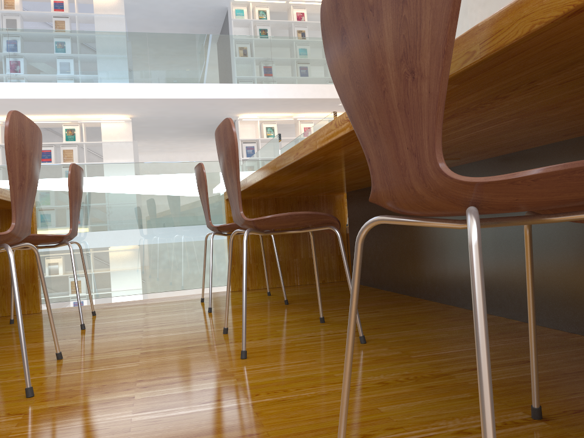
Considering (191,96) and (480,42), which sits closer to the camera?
(480,42)

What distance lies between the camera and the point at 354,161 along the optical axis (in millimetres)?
1723

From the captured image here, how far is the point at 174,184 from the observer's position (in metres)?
3.23

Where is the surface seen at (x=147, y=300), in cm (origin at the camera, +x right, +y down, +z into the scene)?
(-82, 47, 309)

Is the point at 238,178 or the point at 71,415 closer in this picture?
the point at 71,415

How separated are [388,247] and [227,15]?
8.09 metres

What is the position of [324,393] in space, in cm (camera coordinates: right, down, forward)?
(7, 37, 115)

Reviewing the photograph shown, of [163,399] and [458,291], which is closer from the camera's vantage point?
[163,399]

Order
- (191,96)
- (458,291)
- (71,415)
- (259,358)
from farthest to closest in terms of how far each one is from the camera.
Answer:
(191,96) > (458,291) > (259,358) > (71,415)

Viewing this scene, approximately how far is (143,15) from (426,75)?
33.5 feet

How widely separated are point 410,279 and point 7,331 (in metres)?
1.79

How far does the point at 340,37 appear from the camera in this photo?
2.40 ft

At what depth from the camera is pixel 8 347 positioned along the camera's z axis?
1.94m

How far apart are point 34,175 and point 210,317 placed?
1025 mm

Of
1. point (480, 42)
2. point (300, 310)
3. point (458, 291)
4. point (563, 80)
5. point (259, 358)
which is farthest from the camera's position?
point (300, 310)

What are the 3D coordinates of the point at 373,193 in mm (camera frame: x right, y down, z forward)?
(113, -35, 751)

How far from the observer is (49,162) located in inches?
333

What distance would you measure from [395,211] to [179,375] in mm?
874

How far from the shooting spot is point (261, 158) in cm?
600

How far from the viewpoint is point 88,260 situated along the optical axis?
3.05 m

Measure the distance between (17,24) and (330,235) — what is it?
24.3ft

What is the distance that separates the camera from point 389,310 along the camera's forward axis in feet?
7.13

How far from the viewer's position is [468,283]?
2.06m
